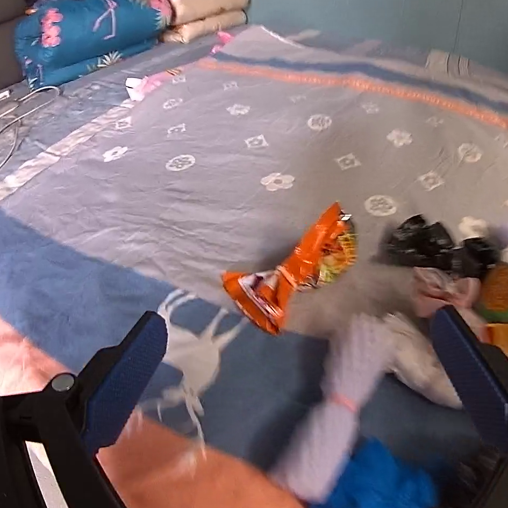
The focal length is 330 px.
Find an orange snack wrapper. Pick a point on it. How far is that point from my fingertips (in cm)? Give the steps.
Where the fingertips would meet: pixel (298, 305), depth ≈ 13.1 cm
Orange snack wrapper: pixel (326, 248), depth ≈ 31.0 cm
Ahead = object depth − fingertip depth = 31.0 − 13.1 = 17.9 cm
Right of the fingertips ≈ 2.6 cm
Down from the fingertips ≈ -0.8 cm
Straight-line distance = √(ahead² + right² + down²) = √(17.9² + 2.6² + (-0.8)²) = 18.1 cm
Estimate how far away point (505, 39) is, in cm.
118.9
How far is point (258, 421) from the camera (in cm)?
21.5
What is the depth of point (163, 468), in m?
0.171
